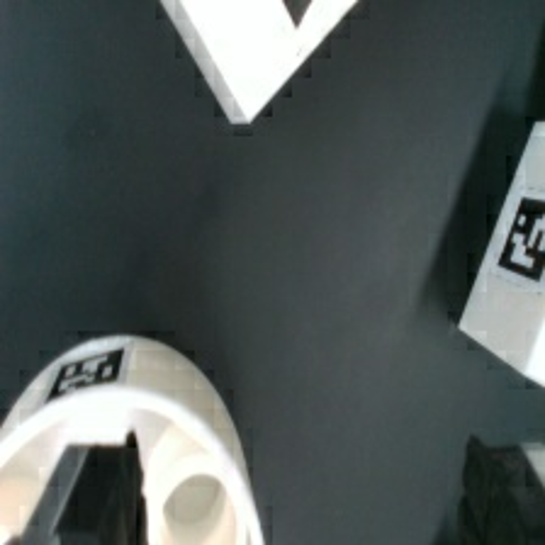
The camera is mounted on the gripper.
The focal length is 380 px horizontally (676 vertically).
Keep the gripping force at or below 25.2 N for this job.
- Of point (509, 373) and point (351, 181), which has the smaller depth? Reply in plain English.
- Point (351, 181) is in front.
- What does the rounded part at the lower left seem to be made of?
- It seems to be made of plastic.
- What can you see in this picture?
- Several white parts, including a hollow rounded one and an angular one that carry black-and-white square markers, lie on a dark surface, with dark gripper parts at the bottom edge.
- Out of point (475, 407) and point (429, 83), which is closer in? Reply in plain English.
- It's point (429, 83).
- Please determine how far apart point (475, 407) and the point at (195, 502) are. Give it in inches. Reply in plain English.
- Close to 5.1 inches.
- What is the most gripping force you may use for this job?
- The most you may use is 25.2 N.
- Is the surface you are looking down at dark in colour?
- Yes, it is dark.
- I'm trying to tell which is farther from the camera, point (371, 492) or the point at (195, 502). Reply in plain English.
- Point (371, 492).
